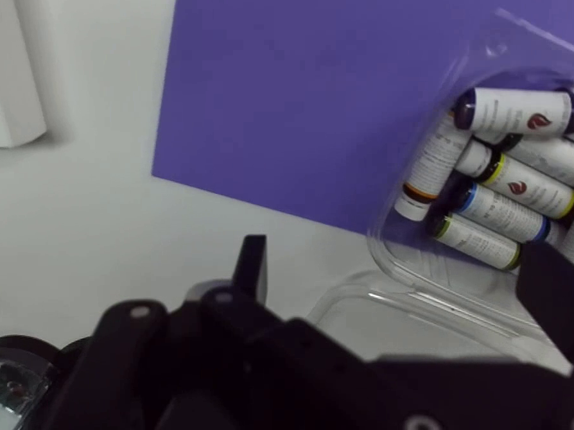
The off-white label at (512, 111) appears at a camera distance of two hundred fifty-four millimetres.
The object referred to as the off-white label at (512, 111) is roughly fifty-one millimetres long.
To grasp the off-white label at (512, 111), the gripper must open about twenty-three millimetres.
